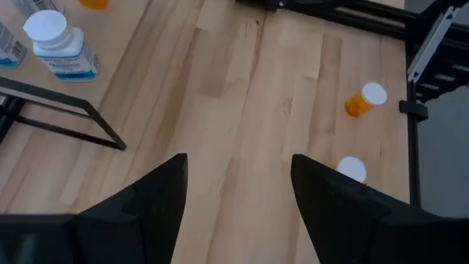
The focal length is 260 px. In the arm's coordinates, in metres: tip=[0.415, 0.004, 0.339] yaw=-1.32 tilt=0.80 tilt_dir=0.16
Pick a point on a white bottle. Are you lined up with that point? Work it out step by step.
White bottle: pixel (62, 49)
Spot straight below the gripper: (207, 226)
Gap right in the image ≈ -0.168 m
Gap up in the image ≈ 0.155 m
Image right, in the arm's axes = (cos(yaw), sin(yaw)) = (cos(-1.32), sin(-1.32)) = (0.248, -0.969)
Image up, in the arm's axes = (-sin(yaw), cos(yaw)) = (0.969, 0.248)
Move = gap right × image right + gap up × image up = -0.168 × (0.248, -0.969) + 0.155 × (0.969, 0.248) = (0.109, 0.201) m
New position = tip + move = (0.415, 0.004) + (0.109, 0.201) = (0.524, 0.205) m
Distance to move = √(0.109² + 0.201²) = 0.229 m
Lined up (within 0.02 m)? 0.229 ≥ 0.02, so no
